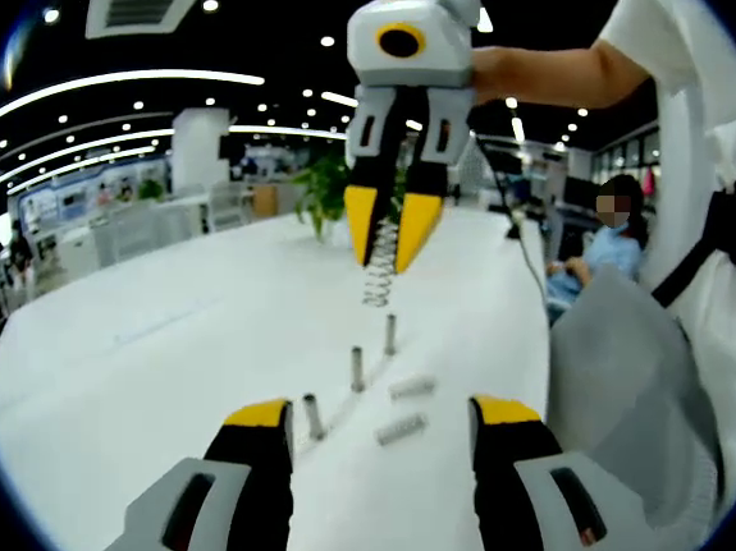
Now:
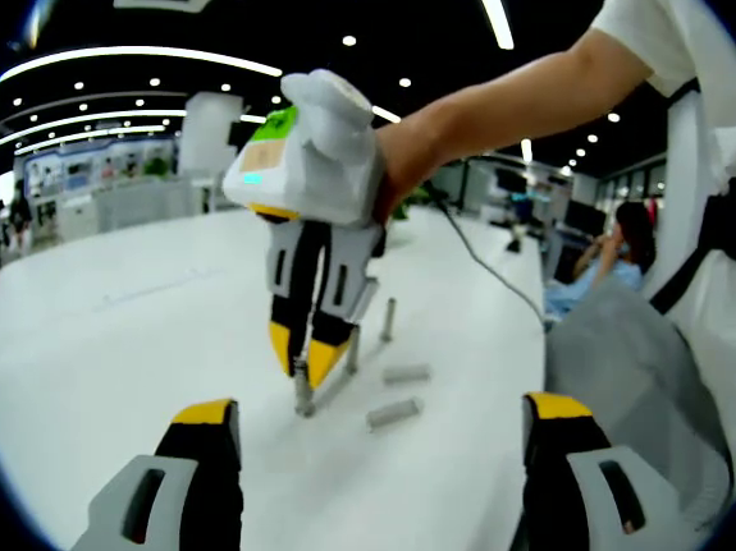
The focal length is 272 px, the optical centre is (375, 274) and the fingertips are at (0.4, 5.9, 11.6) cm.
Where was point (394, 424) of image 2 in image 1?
[401, 439]
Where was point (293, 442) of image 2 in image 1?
[309, 465]
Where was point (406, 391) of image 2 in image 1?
[411, 406]
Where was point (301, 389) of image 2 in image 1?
[313, 414]
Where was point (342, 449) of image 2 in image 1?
[354, 467]
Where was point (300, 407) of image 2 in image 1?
[312, 431]
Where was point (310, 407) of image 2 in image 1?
[322, 430]
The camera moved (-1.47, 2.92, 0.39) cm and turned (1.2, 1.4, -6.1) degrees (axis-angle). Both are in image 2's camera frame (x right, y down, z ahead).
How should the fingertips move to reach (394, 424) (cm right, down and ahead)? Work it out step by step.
In image 1: (401, 439)
Lens distortion: too large to triangulate
Depth by eye: about 22.0 cm
Right of the camera: about 1.7 cm
Down from the camera: about 13.6 cm
From the fingertips = (right, down, depth) - fingertips = (1.7, 13.6, 22.0) - (0.4, 5.9, 11.6) = (1.3, 7.7, 10.4) cm
If I closed now, would that point be between the fingertips? no
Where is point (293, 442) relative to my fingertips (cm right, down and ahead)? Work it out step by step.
In image 1: (309, 465)
Lens distortion: too large to triangulate
Depth by eye: about 18.3 cm
Right of the camera: about -6.7 cm
Down from the camera: about 13.7 cm
From the fingertips = (right, down, depth) - fingertips = (-6.7, 13.7, 18.3) - (0.4, 5.9, 11.6) = (-7.1, 7.8, 6.7) cm
If I closed now, would that point be between the fingertips? no
